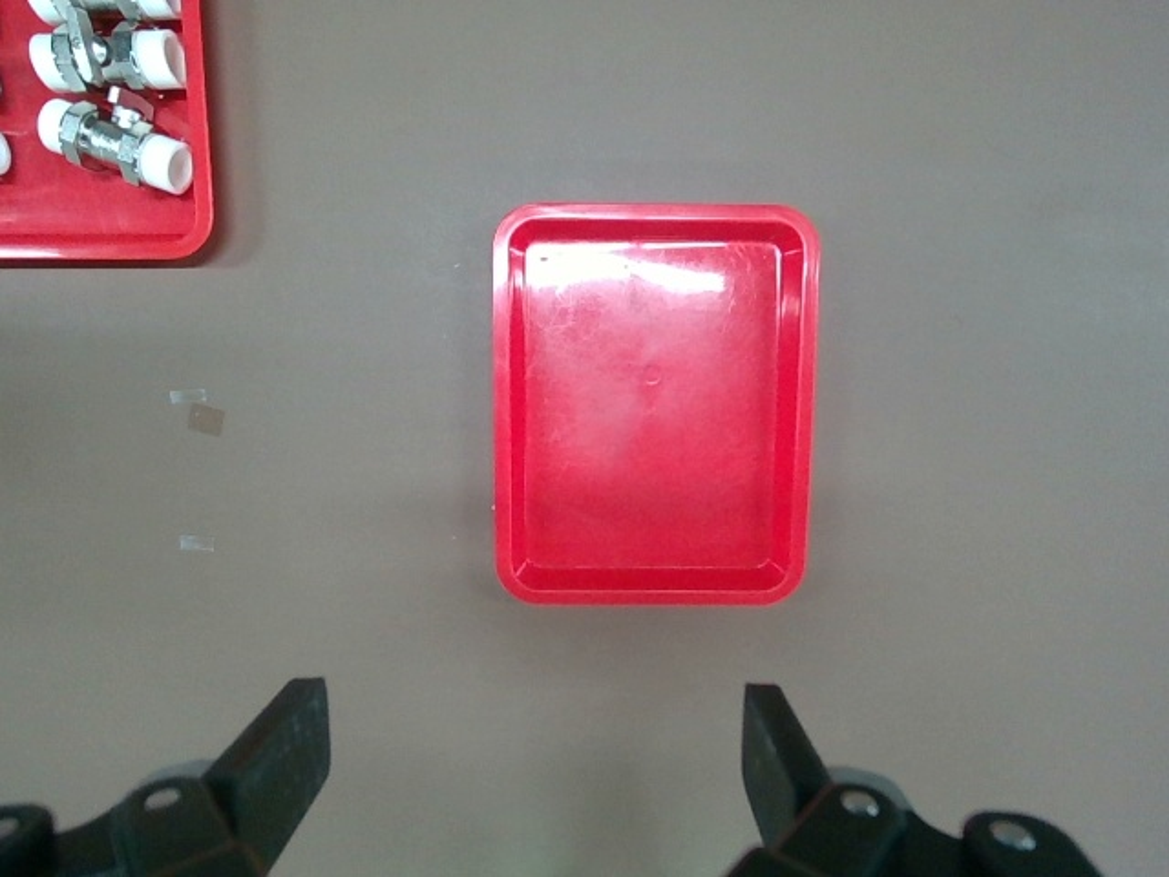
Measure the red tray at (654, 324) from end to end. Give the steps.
Actual size ≈ 32.6 cm
Edges: (655, 205), (655, 602)
Size in the image = 602 - 205 = 397 px
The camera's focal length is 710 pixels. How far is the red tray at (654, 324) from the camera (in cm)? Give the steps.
Depth = focal length × actual size / size in the image = 710 × 32.6 / 397 = 58.3 cm
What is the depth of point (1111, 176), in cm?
58.4
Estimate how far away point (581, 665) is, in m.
0.64
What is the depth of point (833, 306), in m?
0.60
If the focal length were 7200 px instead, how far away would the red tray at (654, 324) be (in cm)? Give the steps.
Depth = focal length × actual size / size in the image = 7200 × 32.6 / 397 = 591.2 cm
